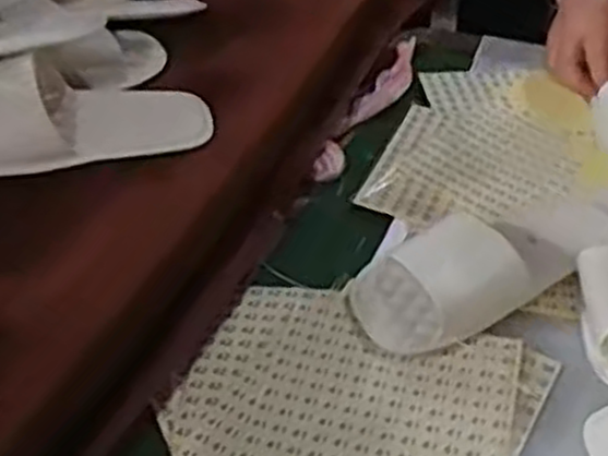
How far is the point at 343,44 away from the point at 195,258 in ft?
0.972

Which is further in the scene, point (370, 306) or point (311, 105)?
point (311, 105)

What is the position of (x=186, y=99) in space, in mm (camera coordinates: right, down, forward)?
(-90, -98, 662)

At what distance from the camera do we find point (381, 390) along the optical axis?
0.596 meters

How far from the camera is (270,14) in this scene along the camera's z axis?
825 mm

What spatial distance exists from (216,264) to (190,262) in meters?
0.028

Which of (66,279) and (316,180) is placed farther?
(316,180)

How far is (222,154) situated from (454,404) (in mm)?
253

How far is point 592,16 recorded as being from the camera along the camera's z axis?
872mm

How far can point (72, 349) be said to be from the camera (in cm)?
50.9

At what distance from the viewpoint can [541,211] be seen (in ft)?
2.425

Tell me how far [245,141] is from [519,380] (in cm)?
27.7

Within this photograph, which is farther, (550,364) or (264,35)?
(264,35)

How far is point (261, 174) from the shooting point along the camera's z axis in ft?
2.233

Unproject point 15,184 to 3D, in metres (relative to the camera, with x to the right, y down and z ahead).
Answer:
(-0.210, -0.031, 0.627)

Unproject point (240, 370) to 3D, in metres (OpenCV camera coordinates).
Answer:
(-0.045, 0.101, 0.609)

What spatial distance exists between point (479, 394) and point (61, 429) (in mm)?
277

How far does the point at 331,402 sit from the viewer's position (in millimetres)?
586

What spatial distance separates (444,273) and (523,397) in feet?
0.331

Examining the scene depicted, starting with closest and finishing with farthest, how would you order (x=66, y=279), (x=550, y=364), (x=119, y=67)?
(x=66, y=279), (x=550, y=364), (x=119, y=67)

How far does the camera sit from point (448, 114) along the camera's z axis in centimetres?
85.3

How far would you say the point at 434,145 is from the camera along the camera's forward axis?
32.08 inches

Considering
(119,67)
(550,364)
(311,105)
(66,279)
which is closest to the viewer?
(66,279)
